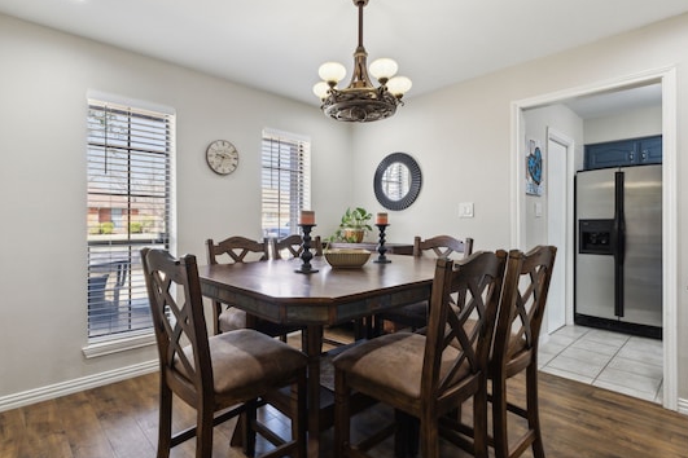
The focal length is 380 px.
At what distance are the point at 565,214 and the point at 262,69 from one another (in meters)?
3.47

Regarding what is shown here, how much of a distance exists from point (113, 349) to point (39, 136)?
152cm

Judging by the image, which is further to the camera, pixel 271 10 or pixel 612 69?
pixel 612 69

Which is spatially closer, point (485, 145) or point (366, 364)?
point (366, 364)

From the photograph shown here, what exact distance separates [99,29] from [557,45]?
10.4 ft

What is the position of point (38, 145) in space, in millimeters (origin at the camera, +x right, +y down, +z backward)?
(-1943, -531, -2322)

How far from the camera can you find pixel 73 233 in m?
2.46

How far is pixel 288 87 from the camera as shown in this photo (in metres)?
3.50

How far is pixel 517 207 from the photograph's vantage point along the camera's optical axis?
316 cm

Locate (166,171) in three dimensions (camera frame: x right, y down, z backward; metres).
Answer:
(-1.42, -0.46, -2.97)

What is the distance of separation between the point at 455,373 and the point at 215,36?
255 centimetres

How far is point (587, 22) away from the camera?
2482 millimetres

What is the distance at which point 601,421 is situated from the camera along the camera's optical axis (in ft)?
7.33

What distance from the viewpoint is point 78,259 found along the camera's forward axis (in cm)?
249

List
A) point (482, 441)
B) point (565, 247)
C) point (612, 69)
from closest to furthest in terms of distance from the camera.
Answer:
point (482, 441) < point (612, 69) < point (565, 247)

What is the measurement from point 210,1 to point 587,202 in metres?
4.07

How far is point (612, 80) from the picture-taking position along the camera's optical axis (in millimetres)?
2669

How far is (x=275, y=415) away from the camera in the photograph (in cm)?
222

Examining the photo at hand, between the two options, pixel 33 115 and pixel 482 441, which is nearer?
pixel 482 441

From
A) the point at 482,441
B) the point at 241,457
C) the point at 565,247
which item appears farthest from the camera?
the point at 565,247

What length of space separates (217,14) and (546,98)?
2451mm

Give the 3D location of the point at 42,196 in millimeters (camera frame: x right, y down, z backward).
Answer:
(-1932, -212, -2339)

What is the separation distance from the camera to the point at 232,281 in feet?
5.30
